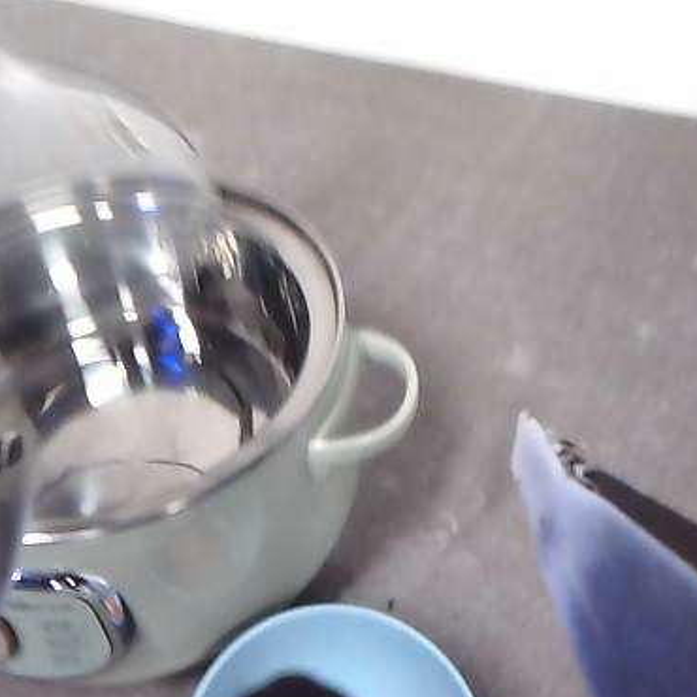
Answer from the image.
lateral correction for the plate located at (417, 671): right 2.3 inches
range to the steamer located at (230, 539) from gripper tips: 8.9 inches
gripper advance to level with the plate located at (417, 671): 6.5 inches
